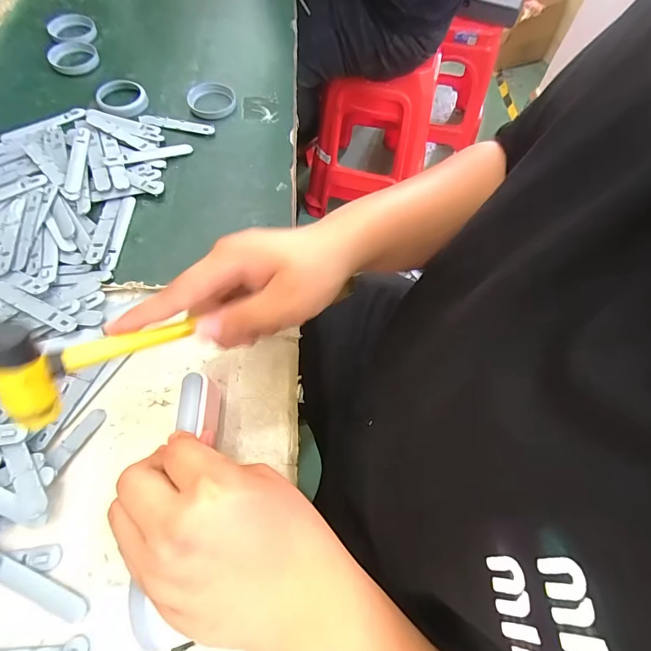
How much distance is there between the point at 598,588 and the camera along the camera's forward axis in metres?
0.132

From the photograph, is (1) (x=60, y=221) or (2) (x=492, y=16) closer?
(1) (x=60, y=221)

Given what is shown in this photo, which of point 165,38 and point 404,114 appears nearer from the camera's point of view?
point 165,38

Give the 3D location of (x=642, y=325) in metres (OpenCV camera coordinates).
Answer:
(0.143, 0.000, 0.157)

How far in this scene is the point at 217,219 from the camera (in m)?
0.397

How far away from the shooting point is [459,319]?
0.241 m

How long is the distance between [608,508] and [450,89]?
1856 millimetres

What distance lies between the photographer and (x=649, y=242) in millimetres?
161

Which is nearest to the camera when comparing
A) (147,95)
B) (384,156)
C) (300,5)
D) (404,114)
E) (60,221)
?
(60,221)

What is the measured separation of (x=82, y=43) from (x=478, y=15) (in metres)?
1.126

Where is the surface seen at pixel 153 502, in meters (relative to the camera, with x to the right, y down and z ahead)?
(-0.088, 0.091, 0.188)

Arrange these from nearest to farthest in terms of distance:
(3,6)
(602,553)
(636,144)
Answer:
(602,553), (636,144), (3,6)

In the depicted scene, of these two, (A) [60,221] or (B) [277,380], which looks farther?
(A) [60,221]

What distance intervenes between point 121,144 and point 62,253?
0.152 meters

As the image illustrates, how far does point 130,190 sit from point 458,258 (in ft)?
1.141

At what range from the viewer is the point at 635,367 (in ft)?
0.500

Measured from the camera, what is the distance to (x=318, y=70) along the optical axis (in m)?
0.841

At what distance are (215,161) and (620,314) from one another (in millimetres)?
422

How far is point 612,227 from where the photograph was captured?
172 mm

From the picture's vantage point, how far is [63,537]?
26.4cm

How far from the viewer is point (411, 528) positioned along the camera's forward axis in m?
0.231

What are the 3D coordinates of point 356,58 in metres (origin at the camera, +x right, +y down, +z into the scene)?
(0.072, -0.608, 0.819)

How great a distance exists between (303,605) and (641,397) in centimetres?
18.5
